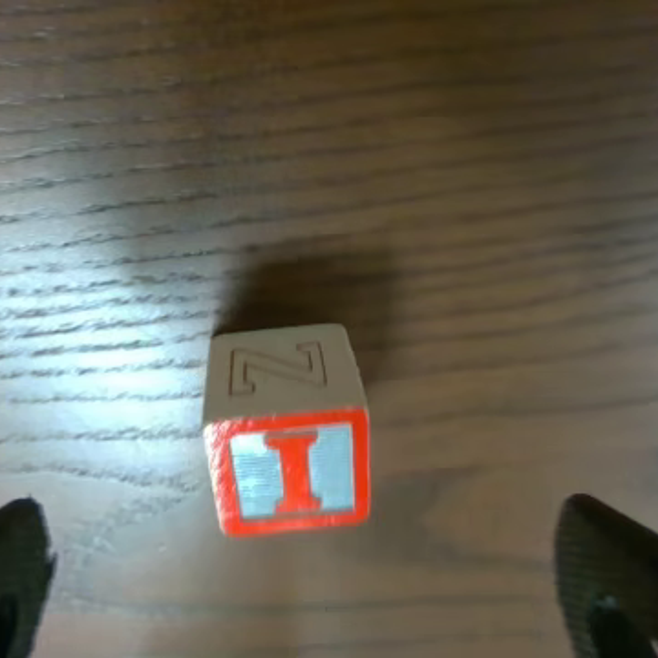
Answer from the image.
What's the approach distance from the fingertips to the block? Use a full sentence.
Measured along the approach axis, the fingertips are short of the block by 1.8 cm.
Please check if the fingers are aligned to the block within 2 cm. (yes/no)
yes
